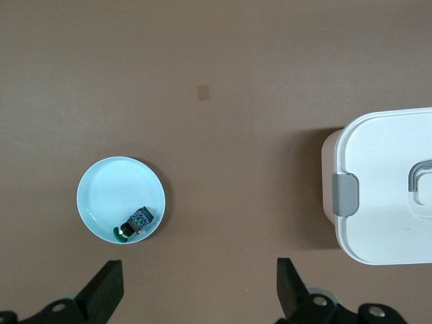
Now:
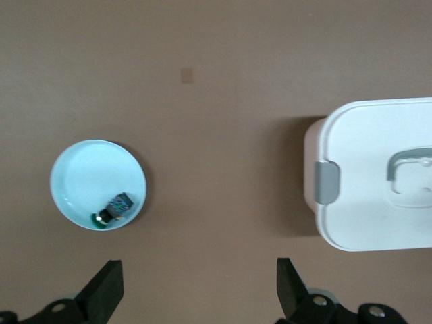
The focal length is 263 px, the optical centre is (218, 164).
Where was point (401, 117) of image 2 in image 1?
[421, 127]
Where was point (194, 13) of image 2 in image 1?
[209, 33]
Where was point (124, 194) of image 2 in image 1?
[145, 208]
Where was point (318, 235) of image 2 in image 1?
[338, 248]
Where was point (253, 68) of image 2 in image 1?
[268, 83]
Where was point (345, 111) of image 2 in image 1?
[363, 121]
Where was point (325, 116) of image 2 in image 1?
[342, 127]
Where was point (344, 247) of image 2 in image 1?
[366, 260]
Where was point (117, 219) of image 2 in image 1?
[138, 232]
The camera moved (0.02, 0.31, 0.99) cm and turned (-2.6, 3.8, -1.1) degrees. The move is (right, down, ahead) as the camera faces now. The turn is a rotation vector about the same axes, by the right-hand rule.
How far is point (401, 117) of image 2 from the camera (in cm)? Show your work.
In image 1: (421, 127)
Lens distortion: small
With the camera's turn undone = (421, 127) rotated by (2.6, -3.8, 1.1) degrees = (396, 120)
Disparity in x = 396 - 401 = -5 px, too small to triangulate
Depth ≈ 38.5 cm
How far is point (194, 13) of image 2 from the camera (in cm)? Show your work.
In image 1: (209, 33)
Lens distortion: small
With the camera's turn undone = (209, 33) rotated by (2.6, -3.8, 1.1) degrees = (194, 17)
Disparity in y = 17 - 13 = 4 px, too small to triangulate
Depth ≈ 49.0 cm
